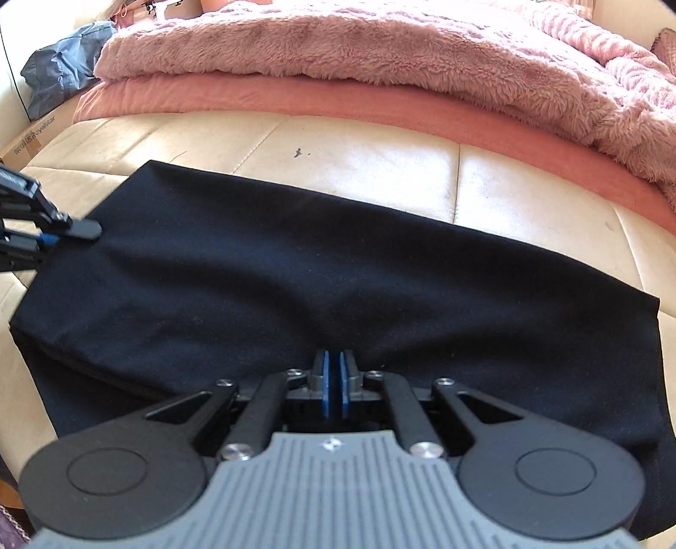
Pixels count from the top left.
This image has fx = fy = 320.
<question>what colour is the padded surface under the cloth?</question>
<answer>it's a cream or light beige colour.</answer>
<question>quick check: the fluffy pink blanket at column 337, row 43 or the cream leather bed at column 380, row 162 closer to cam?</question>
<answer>cream leather bed</answer>
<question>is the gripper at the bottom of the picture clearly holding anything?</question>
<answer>i can't tell for sure, but its jaws are nearly closed right over the dark cloth.</answer>
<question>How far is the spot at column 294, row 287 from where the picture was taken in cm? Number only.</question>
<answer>16.9</answer>
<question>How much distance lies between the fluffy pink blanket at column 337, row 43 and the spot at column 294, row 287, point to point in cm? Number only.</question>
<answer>34.2</answer>
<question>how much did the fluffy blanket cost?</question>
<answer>can't tell from the photo</answer>
